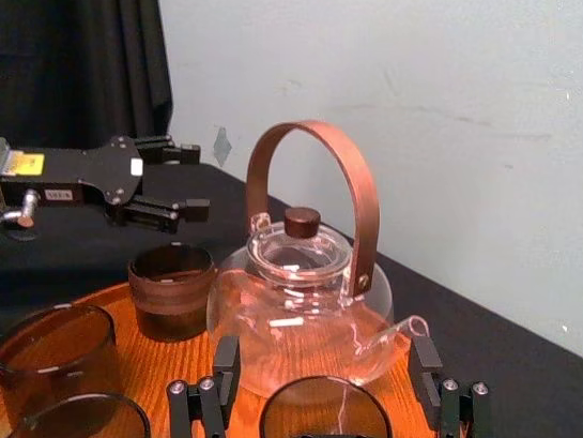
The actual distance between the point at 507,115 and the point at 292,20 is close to 348 mm.
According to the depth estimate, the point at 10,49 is 826 mm from the camera.
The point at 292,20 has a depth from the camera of 595 mm.
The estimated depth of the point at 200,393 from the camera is 150 mm.
